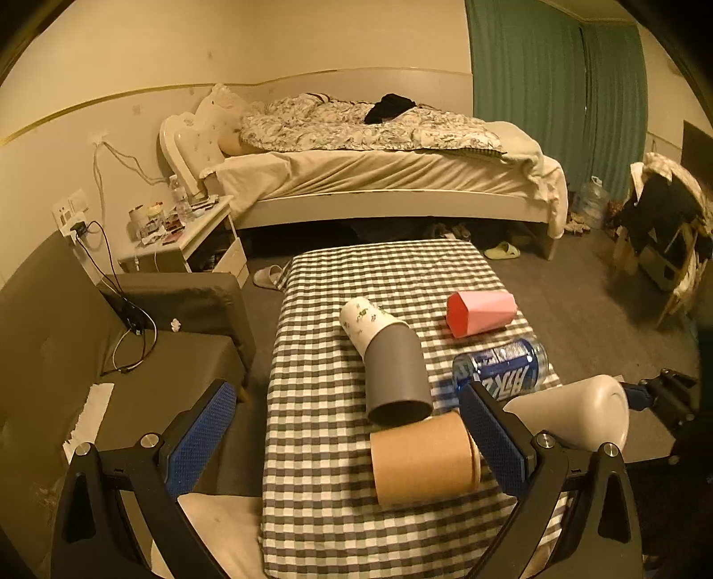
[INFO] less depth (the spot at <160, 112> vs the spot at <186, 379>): spot at <186, 379>
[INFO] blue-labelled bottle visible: True.
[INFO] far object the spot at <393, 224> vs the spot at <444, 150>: spot at <393, 224>
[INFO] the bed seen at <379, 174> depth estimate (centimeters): 115.6
